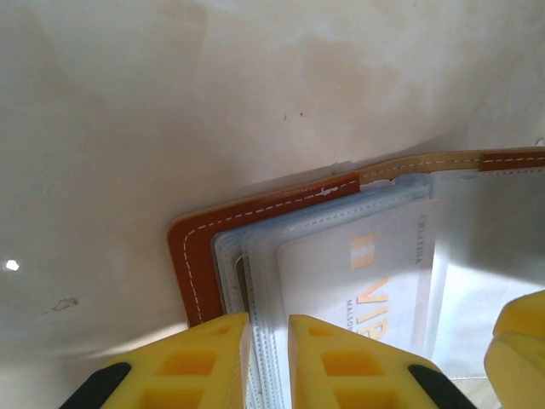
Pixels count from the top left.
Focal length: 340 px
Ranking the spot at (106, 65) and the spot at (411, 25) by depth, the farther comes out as the spot at (411, 25).
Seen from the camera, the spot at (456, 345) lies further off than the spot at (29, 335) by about 2 inches.
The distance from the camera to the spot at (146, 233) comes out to 3 inches.
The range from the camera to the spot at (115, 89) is 3 inches.
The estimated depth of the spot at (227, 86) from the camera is 3 inches.
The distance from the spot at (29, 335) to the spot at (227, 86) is 3 inches.
